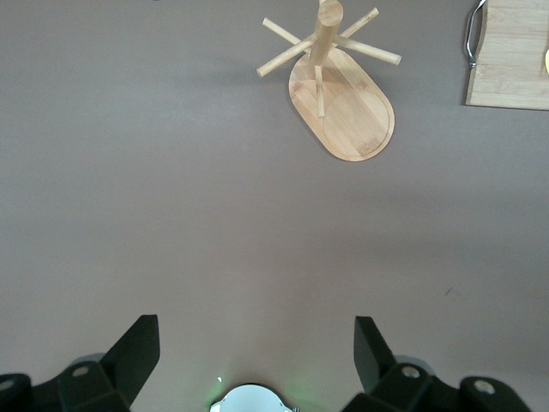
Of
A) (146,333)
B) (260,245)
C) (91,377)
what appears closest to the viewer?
(91,377)

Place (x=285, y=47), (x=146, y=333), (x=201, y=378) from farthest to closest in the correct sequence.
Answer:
(x=201, y=378)
(x=285, y=47)
(x=146, y=333)

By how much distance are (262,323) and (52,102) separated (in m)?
0.60

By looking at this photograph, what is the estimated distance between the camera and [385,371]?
11.2 centimetres

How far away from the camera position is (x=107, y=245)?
0.68m

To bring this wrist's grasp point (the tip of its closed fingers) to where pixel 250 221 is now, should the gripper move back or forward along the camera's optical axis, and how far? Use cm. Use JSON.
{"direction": "forward", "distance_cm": 49.2}

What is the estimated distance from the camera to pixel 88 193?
0.66 m

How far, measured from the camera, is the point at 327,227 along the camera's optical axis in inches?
25.63

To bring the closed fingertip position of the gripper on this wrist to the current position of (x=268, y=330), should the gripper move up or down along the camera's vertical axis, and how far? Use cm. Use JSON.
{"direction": "down", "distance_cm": 19.4}

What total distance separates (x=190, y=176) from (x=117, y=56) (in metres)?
0.25

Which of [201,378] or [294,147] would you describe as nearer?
[294,147]

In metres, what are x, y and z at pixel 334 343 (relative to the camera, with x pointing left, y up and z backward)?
(-0.120, -0.283, -0.700)

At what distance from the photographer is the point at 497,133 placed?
0.60 meters

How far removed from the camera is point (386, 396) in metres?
0.09

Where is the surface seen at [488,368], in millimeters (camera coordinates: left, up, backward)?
(-444, -334, -693)

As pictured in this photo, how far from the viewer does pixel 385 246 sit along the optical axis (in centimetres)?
65.3

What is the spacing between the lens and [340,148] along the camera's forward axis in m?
0.61

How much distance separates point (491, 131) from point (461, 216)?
16.3cm

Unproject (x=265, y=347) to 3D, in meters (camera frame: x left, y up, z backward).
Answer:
(0.025, -0.294, -0.710)

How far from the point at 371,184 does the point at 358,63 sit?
218 mm

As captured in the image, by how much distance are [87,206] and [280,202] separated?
0.39 metres

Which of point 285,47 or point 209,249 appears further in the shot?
point 209,249

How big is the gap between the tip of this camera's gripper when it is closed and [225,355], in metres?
0.62

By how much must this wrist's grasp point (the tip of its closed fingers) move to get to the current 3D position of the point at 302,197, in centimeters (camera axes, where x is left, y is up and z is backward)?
(-5.9, 8.5, -47.8)

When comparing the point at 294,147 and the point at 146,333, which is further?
the point at 294,147

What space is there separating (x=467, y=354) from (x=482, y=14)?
2.134 ft

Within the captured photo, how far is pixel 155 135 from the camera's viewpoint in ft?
2.07
